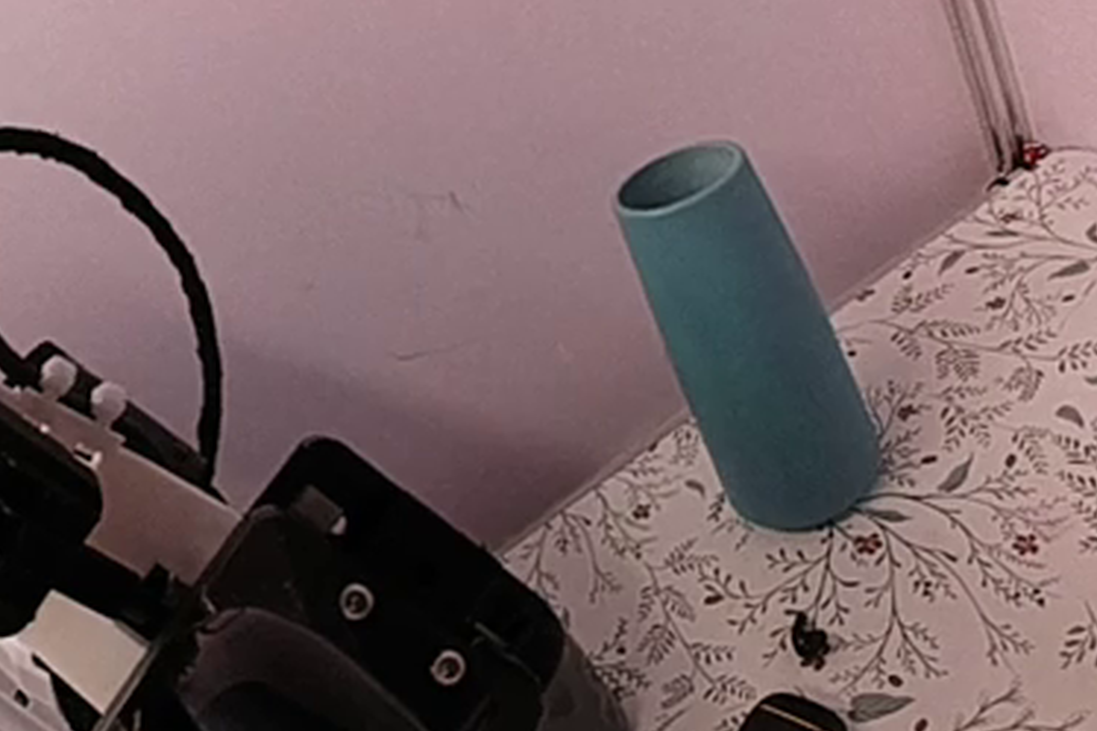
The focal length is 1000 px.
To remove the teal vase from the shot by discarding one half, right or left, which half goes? right
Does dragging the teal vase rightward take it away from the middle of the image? yes
